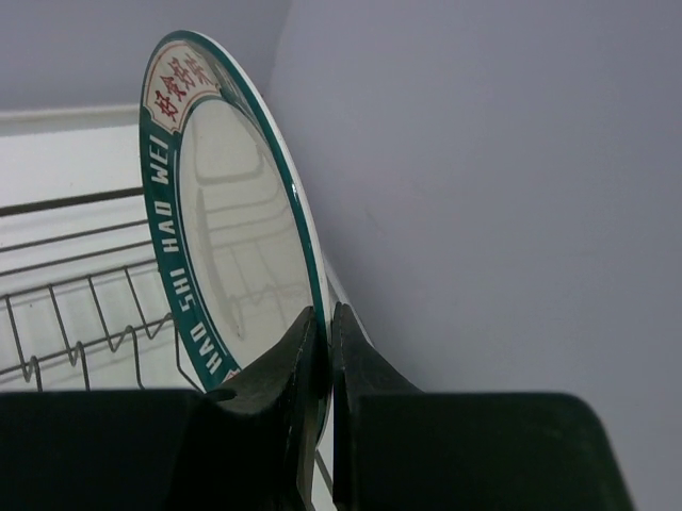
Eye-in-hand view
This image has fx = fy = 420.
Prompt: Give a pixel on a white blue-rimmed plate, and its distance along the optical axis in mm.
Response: 229,235, 236 mm

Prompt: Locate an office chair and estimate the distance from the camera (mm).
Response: There isn't an office chair in this view.

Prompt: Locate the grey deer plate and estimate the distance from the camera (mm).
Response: This photo doesn't show any grey deer plate.

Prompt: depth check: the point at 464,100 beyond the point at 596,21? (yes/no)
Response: yes

